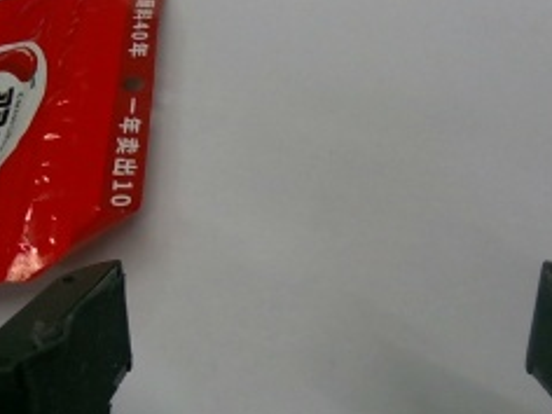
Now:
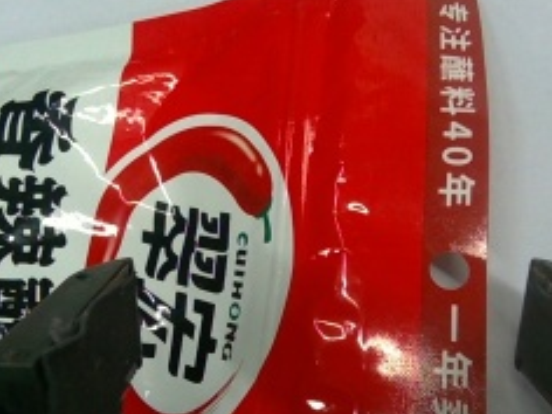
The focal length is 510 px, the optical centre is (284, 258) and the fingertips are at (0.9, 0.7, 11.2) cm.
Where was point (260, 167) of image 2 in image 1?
[32, 57]
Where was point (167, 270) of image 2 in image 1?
out of view
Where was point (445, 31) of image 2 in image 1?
out of view
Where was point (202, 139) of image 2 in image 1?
[2, 55]
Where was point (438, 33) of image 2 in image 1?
out of view
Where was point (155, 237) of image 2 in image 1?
out of view
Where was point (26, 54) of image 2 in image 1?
out of view
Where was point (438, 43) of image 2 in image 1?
out of view
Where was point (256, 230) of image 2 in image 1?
[27, 87]
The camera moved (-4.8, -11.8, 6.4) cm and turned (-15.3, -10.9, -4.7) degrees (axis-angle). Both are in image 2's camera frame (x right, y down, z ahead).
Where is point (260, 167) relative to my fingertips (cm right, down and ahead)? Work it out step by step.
In image 1: (32, 57)
Lens distortion: small
Without the rotation = (32, 57) rotated by (15.3, 10.9, 4.7) degrees = (139, -119)
Parallax in y = -119 - 167 = -286 px
Pixels from centre = -119 - 258 = -377 px
Depth = (focal length * move down - pixels from centre * move ahead) / parallax = (510 * (-11.8) - (-377) * 6.4) / (-286) = (-6018 - (-2412.8)) / (-286) = -3605.2 / (-286) = 12.6 cm
Right of the camera = (x - centre x) * depth / focal length = (260 - 284) * 12.6 / 510 = -0.6 cm
Down from the camera = (y - centre y) * depth / focal length = (167 - 258) * 12.6 / 510 = -2.2 cm
From the fingertips = (right, down, depth) - fingertips = (-0.6, -2.2, 12.6) - (0.9, 0.7, 11.2) = (-1.5, -2.9, 1.4) cm
Between the fingers? no
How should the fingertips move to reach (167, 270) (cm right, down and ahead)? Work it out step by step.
In image 1: out of view, so can't triangulate
Depth by eye: about 13.2 cm
Right of the camera = (x - centre x) * depth / focal length = (167 - 284) * 13.2 / 510 = -3.0 cm
Down from the camera = (y - centre y) * depth / focal length = (270 - 258) * 13.2 / 510 = 0.3 cm
From the fingertips = (right, down, depth) - fingertips = (-3.0, 0.3, 13.2) - (0.9, 0.7, 11.2) = (-3.9, -0.4, 2.0) cm
Between the fingers? no
